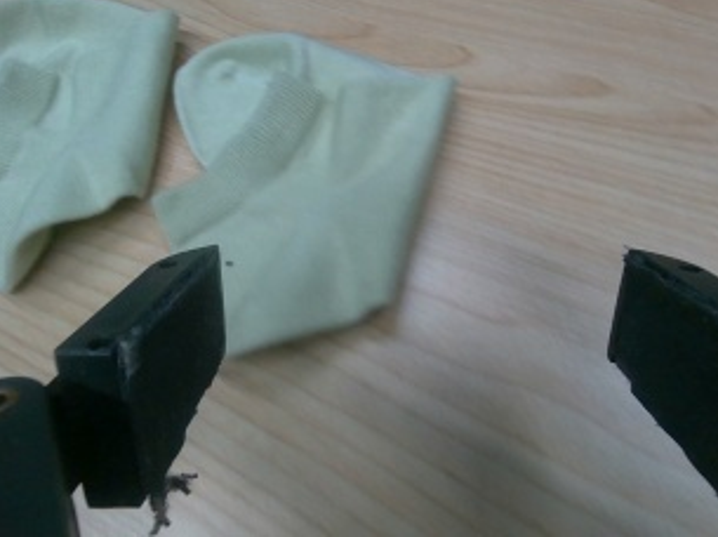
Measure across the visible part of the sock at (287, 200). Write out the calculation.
True size ~ 7.4 cm
Edges: (200, 177), (411, 234)
Apparent size = sqrt((411 - 200)**2 + (234 - 177)**2) = 219 px
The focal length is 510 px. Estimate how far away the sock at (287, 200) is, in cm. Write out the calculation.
Depth = focal length * true size / apparent size = 510 * 7.4 / 219 = 17.2 cm
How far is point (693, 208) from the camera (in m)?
0.153
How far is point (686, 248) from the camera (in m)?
0.147
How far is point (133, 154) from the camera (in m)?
0.170
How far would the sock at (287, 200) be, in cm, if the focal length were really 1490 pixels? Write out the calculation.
Depth = focal length * true size / apparent size = 1490 * 7.4 / 219 = 50.3 cm
